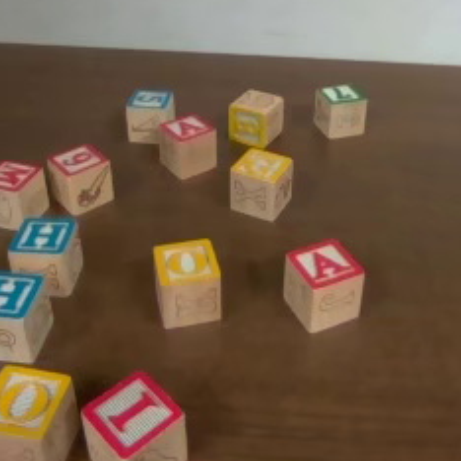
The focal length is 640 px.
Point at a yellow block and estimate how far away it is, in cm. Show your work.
Pixel: (18, 408)
Opposite edges: (15, 434), (26, 370)
Span in pixels = √((26 - 15)² + (434 - 370)²) = 65 px
Real span ≈ 2.6 cm
Distance = focal length × real span / span in pixels = 640 × 2.6 / 65 = 25.6 cm
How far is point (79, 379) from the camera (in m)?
0.296
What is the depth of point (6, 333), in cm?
29.3
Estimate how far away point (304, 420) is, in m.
0.279
